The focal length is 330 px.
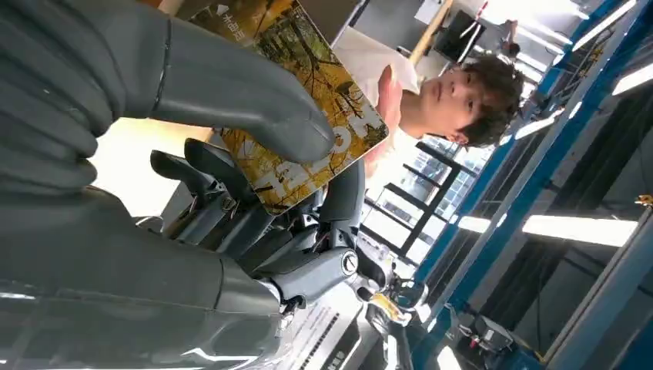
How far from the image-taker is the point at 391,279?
215.3 centimetres

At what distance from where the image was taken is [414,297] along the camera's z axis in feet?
6.86
